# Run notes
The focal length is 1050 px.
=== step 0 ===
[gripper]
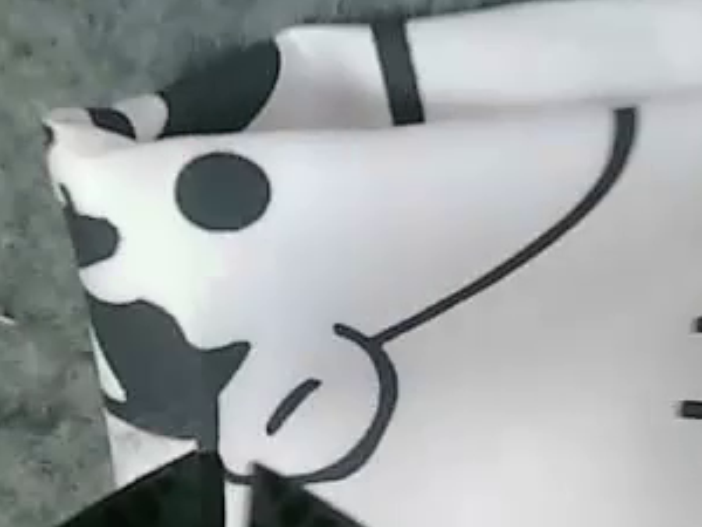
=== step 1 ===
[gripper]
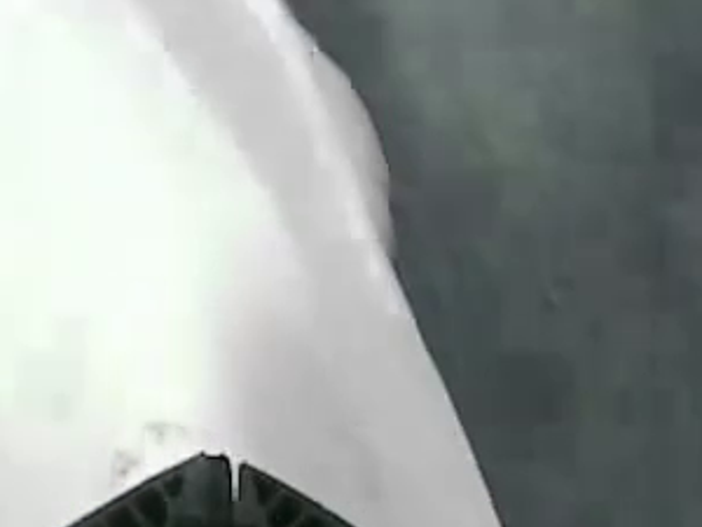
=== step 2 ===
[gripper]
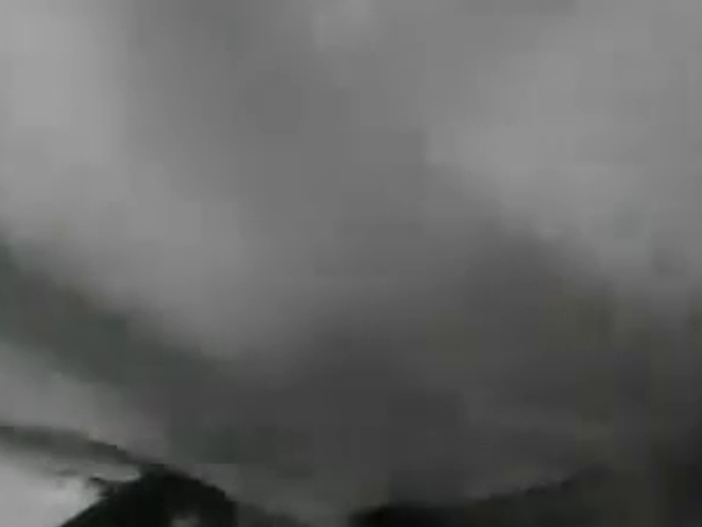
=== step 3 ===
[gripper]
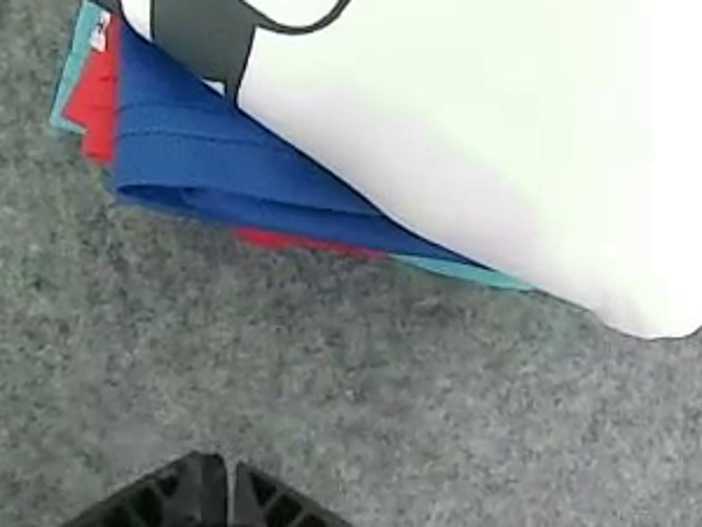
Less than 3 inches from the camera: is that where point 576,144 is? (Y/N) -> N
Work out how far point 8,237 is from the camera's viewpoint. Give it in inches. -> about 10.1 inches
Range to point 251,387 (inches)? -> about 10.8 inches
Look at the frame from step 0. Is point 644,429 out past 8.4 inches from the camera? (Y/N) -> N
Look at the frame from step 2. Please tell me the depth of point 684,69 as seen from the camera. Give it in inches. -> about 3.0 inches
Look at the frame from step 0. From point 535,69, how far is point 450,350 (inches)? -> about 1.7 inches
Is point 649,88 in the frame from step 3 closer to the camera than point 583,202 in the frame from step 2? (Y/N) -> N
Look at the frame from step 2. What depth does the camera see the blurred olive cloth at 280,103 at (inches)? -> about 3.3 inches
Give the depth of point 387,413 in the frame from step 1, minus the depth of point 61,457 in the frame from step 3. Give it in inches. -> -3.8 inches
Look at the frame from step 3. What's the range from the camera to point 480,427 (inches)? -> about 11.5 inches
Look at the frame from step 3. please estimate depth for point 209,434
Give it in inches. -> about 10.7 inches
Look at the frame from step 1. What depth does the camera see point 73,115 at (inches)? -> about 6.0 inches
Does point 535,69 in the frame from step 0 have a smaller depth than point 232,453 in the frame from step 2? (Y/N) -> N
